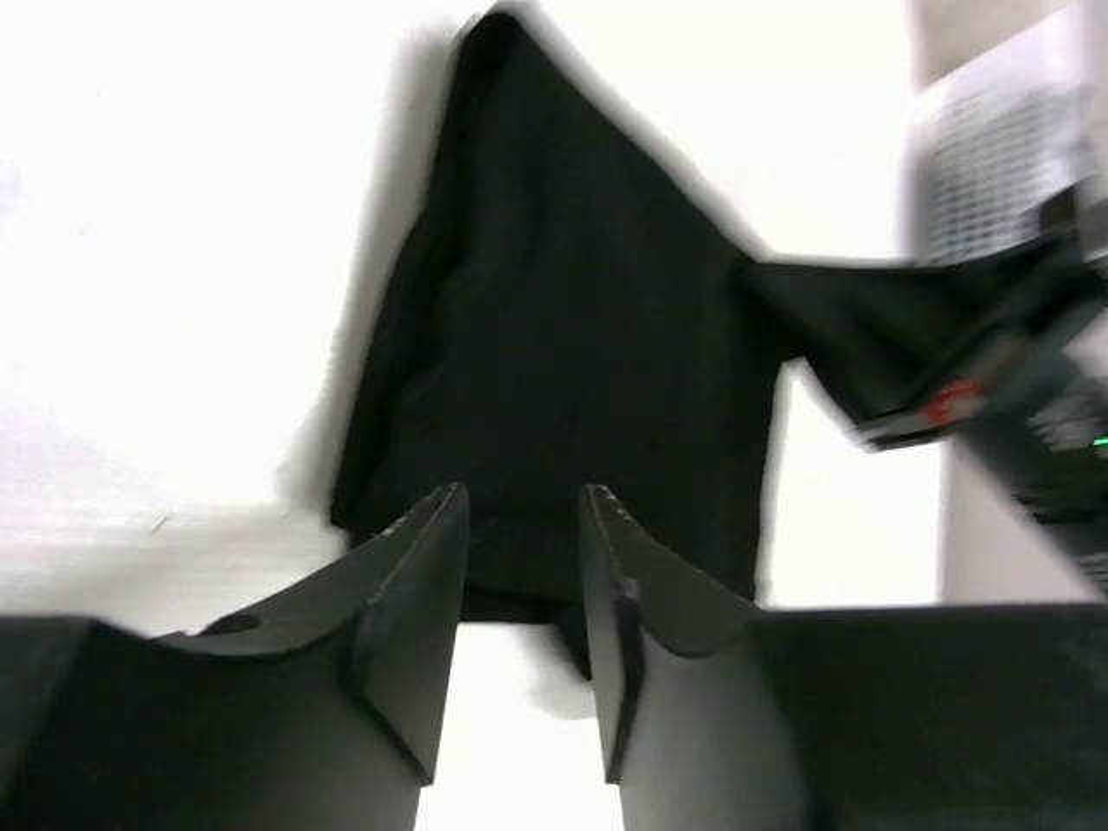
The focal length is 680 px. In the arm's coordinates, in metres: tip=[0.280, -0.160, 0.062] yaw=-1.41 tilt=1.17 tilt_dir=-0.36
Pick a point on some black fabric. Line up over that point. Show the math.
Black fabric: at (575, 336)
Going straight down, the gripper lands at: (375, 491)
Gap right in the image ≈ 0.076 m
Gap up in the image ≈ 0.050 m
Image right, in the arm's axes = (cos(yaw), sin(yaw)) = (cos(-1.41), sin(-1.41)) = (0.160, -0.987)
Image up, in the arm's axes = (-sin(yaw), cos(yaw)) = (0.987, 0.160)
Move = gap right · image right + gap up · image up = 0.076 · (0.160, -0.987) + 0.050 · (0.987, 0.160) = (0.062, -0.067) m
New position = tip + move = (0.280, -0.160) + (0.062, -0.067) = (0.342, -0.227) m
Distance to move = √(0.062² + (-0.067)²) = 0.091 m
Lined up already (within 0.02 m)? 0.091 ≥ 0.02, so no
